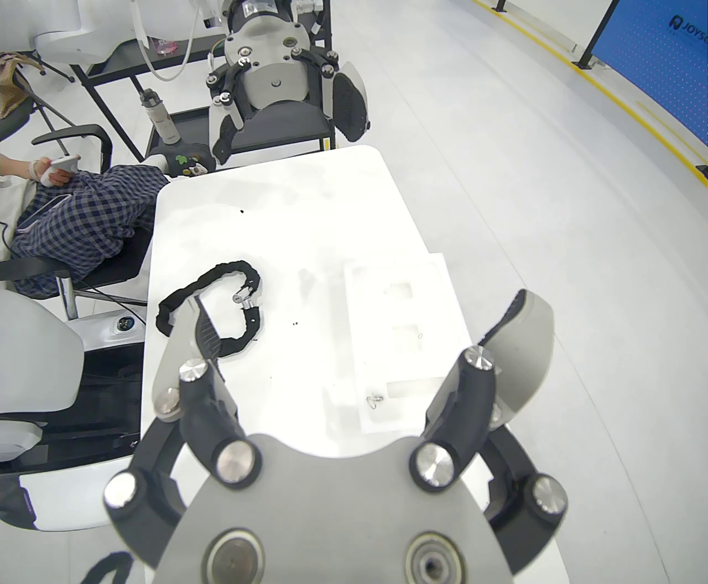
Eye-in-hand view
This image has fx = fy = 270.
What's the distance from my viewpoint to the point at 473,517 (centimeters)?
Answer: 4.9
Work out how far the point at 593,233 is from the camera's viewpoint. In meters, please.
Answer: 1.293
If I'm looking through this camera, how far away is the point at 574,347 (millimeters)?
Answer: 1044
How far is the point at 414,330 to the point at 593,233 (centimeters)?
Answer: 150.6
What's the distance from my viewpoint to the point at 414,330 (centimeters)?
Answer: 46.2
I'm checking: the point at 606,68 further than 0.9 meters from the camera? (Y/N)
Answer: Y.
